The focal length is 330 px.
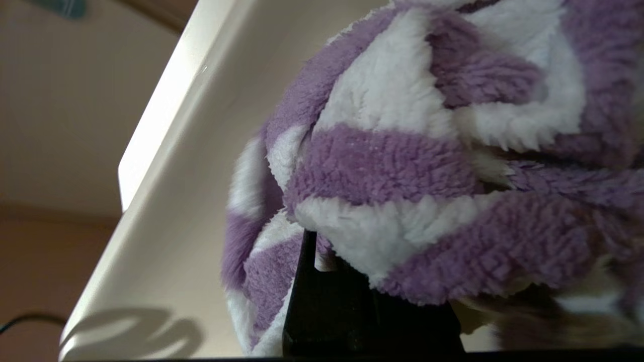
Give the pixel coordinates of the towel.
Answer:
(402, 151)

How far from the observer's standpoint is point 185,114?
5.17 inches

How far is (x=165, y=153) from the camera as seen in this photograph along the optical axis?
0.138m

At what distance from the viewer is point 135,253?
0.159 metres

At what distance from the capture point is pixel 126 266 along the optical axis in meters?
0.162

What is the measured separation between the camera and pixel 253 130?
141 mm
